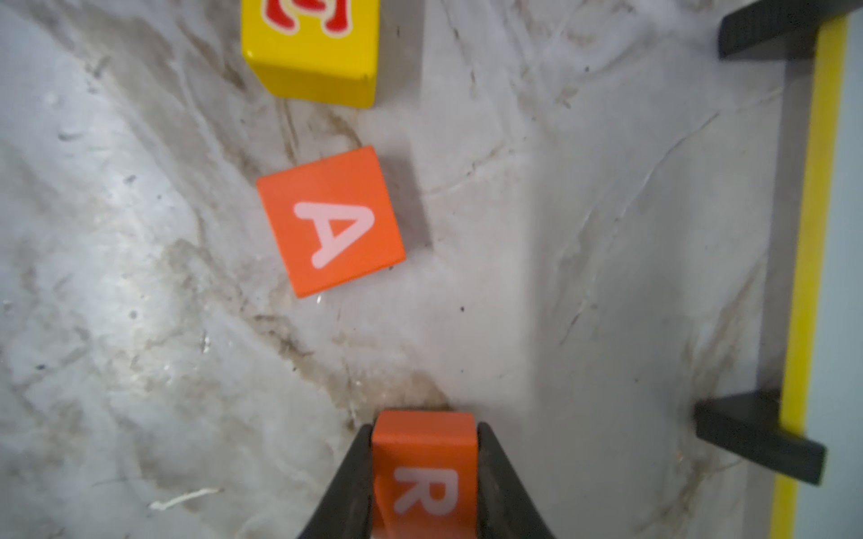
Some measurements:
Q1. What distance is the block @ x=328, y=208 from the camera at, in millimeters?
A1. 75 millimetres

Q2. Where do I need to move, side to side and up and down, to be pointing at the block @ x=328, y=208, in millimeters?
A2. left: 25 millimetres, up: 67 millimetres

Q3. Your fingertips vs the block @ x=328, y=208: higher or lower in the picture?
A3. lower

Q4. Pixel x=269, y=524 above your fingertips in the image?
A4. no

